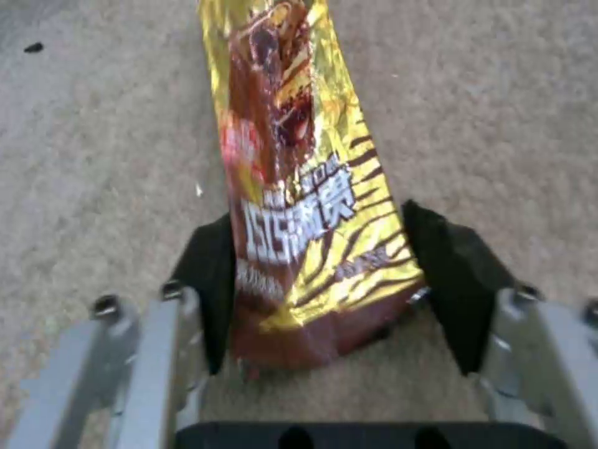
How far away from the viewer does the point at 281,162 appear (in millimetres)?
132

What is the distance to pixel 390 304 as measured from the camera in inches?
4.69

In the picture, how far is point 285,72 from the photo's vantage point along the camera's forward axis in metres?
0.142

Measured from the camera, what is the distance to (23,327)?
132 millimetres

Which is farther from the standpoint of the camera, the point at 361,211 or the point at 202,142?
the point at 202,142

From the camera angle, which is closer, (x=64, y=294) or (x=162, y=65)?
(x=64, y=294)

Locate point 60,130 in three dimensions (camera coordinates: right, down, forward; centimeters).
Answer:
(-13.6, -4.1, 17.2)

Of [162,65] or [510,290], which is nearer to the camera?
[510,290]

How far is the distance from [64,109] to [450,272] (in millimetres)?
213

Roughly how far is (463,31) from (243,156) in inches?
5.14

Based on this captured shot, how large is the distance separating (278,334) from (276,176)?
0.049 metres

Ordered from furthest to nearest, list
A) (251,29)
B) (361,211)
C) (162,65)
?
(162,65) > (251,29) > (361,211)

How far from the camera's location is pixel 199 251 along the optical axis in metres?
0.101

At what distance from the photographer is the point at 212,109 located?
165mm

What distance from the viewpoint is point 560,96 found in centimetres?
14.2

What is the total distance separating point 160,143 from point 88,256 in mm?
54

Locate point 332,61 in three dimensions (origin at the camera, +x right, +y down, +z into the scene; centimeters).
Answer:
(1.6, -5.8, 14.3)

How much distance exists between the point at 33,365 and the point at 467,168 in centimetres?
19.6

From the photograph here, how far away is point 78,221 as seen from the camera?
14.8 cm

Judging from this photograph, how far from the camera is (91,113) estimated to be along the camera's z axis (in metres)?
0.174

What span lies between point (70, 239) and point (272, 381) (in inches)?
4.33

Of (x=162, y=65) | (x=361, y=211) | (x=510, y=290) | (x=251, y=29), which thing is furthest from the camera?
(x=162, y=65)

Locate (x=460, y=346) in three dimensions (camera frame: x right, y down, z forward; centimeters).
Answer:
(5.1, 2.9, 9.6)
